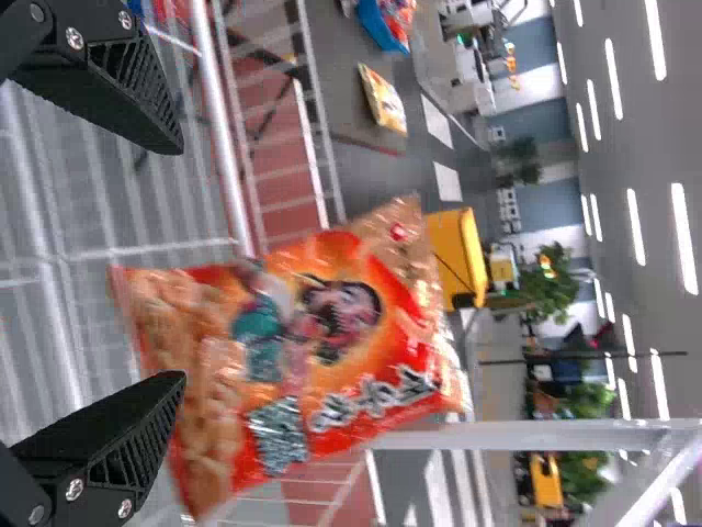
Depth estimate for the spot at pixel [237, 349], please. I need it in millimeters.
Roughly 262 mm from the viewpoint.
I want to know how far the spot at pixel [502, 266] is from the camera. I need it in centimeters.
Maybe 659.5 cm.
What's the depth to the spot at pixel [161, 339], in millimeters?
That's 262 mm.
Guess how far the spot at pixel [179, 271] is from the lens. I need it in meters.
0.286 m from the camera.
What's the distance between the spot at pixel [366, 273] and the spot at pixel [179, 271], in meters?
Around 0.126 m, point to point.
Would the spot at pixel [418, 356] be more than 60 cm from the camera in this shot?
No.
